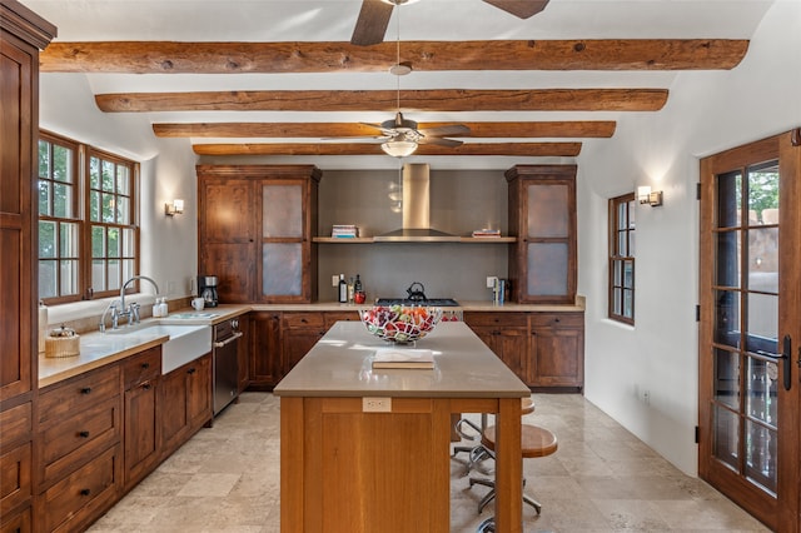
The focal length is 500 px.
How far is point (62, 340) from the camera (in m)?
2.676
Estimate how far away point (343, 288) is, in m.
5.789
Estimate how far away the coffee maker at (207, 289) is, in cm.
522.3
